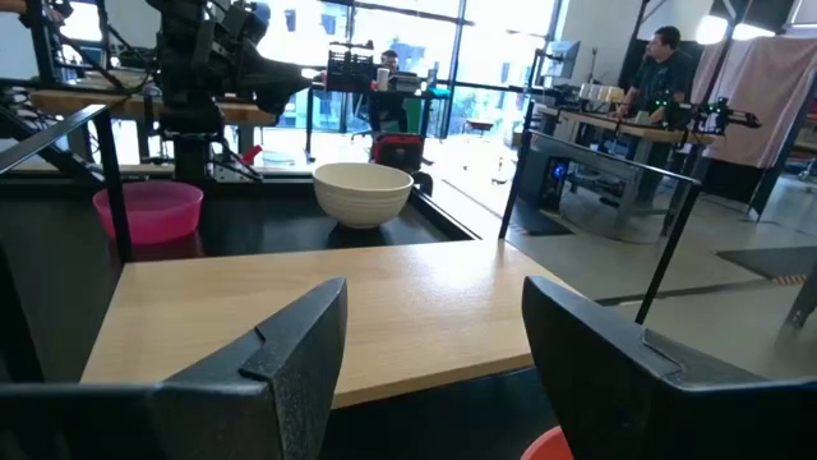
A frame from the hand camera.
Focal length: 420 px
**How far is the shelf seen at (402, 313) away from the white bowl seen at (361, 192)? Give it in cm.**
27.4 centimetres

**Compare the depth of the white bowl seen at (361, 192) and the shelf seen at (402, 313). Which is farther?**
The white bowl

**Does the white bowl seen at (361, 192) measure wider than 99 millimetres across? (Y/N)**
Y

